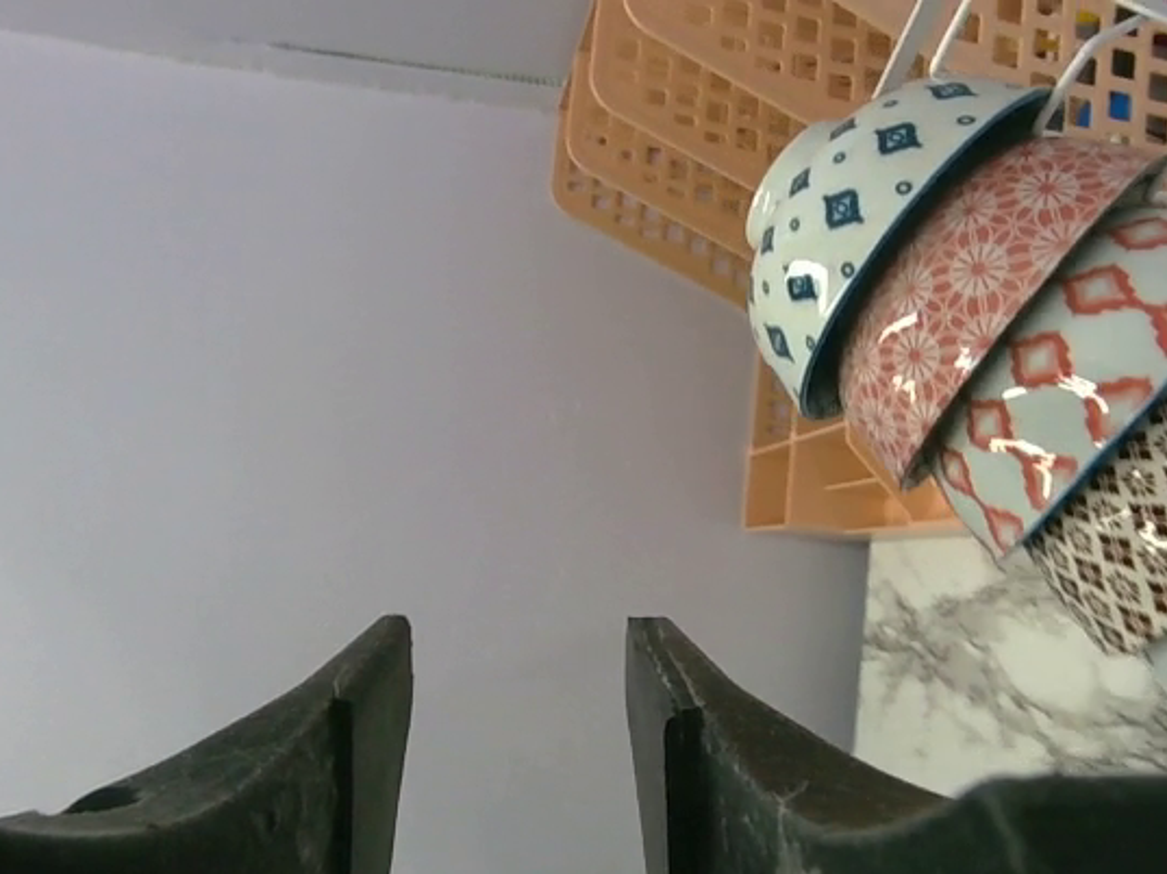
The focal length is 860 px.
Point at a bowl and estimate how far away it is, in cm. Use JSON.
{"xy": [1155, 283], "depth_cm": 20.1}
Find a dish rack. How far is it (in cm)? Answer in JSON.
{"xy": [687, 92], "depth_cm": 52.6}
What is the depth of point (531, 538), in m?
0.66
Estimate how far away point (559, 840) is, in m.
0.66
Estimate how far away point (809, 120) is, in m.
0.45
